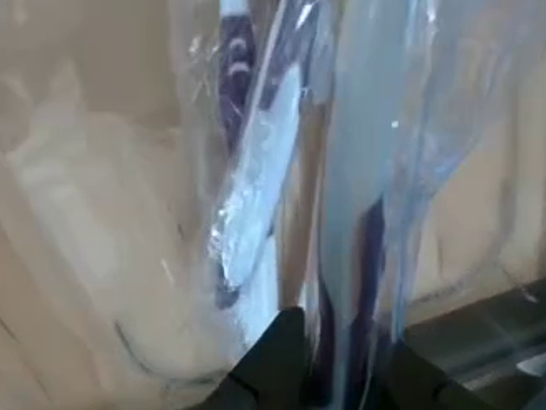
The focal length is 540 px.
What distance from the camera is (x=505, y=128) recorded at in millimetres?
175

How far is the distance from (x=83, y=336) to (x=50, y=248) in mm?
35

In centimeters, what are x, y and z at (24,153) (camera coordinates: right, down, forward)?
(-6.5, -1.3, 14.1)

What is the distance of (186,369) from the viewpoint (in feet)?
0.621

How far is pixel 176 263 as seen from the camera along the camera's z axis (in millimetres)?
168

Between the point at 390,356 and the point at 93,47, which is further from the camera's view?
the point at 93,47

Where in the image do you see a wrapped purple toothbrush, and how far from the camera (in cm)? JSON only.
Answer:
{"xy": [269, 120], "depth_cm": 14.1}

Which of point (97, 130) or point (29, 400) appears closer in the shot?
point (97, 130)

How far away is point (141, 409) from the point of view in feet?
0.634

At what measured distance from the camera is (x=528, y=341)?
211 mm

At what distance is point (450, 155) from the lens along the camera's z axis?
0.173 meters

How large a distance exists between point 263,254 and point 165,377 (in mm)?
64

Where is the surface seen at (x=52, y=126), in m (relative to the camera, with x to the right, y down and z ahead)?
(-0.057, -0.020, 0.140)

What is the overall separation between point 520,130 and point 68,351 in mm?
164

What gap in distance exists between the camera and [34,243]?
6.03 inches

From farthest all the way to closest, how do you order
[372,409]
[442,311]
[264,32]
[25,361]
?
1. [442,311]
2. [25,361]
3. [264,32]
4. [372,409]

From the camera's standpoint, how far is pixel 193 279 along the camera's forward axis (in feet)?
0.564

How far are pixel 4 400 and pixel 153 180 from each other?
0.095m
